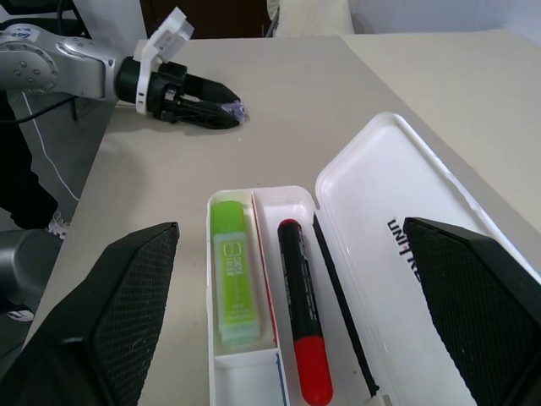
[request] quick check: the surface at (384, 347) or the surface at (199, 84) closer to cam?
[reply] surface at (384, 347)
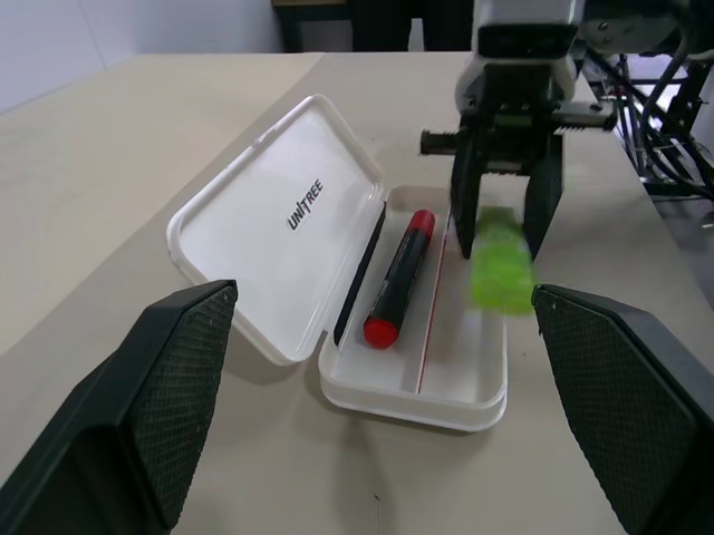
[request] quick check: the surface at (474, 453) or the surface at (145, 490) closer to cam?
[reply] surface at (145, 490)
